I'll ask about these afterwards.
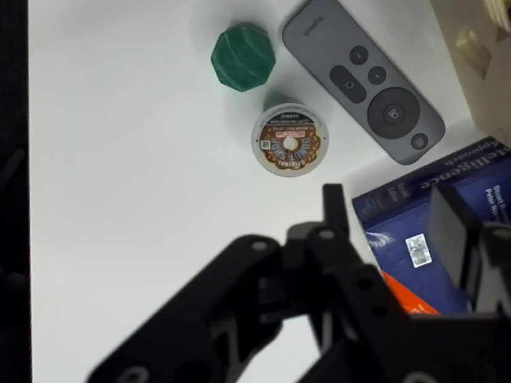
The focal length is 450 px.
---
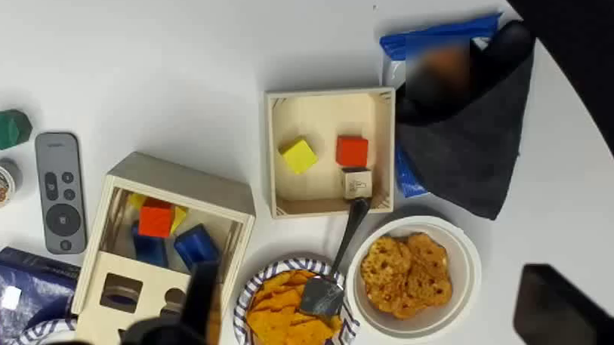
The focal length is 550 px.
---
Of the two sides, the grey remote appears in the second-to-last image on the right.
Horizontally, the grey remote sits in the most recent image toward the left.
